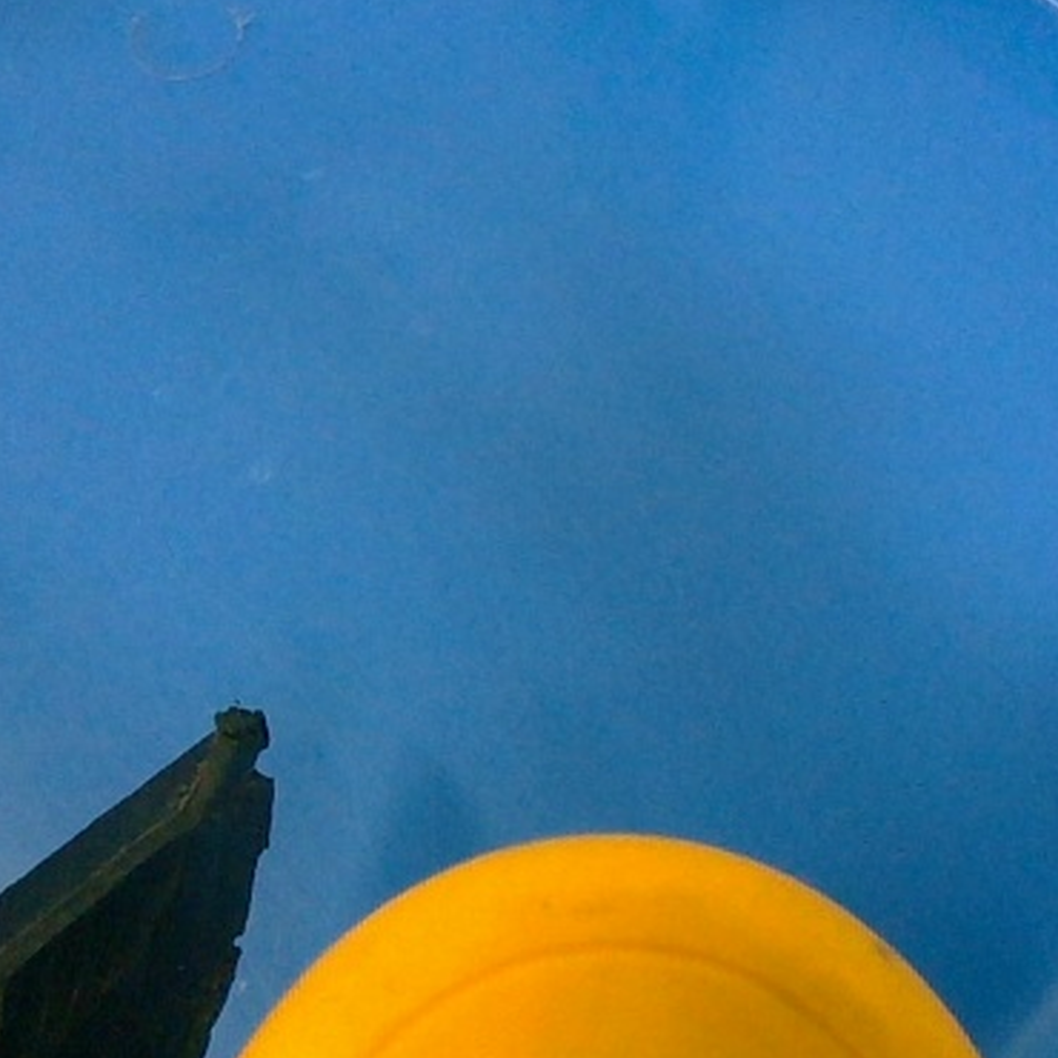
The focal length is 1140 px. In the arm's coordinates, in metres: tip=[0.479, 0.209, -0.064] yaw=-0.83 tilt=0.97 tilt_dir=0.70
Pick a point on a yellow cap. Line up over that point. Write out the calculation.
Yellow cap: pixel (570, 1002)
Spot straight below the gripper: (695, 820)
Gap right in the picture ≈ -0.015 m
Gap up in the picture ≈ -0.020 m
Picture right, in the arm's axes = (cos(yaw), sin(yaw)) = (cos(-0.83), sin(-0.83)) = (0.675, -0.738)
Picture up, in the arm's axes = (-sin(yaw), cos(yaw)) = (0.738, 0.675)
Move = gap right × picture right + gap up × picture up = -0.015 × (0.675, -0.738) + (-0.020) × (0.738, 0.675) = (-0.025, -0.002) m
Goal = tip + move = (0.479, 0.209) + (-0.025, -0.002) = (0.454, 0.207) m
Distance to move = √((-0.025)² + (-0.002)²) = 0.025 m
Lined up before moving (within 0.02 m)? 0.025 ≥ 0.02, so no
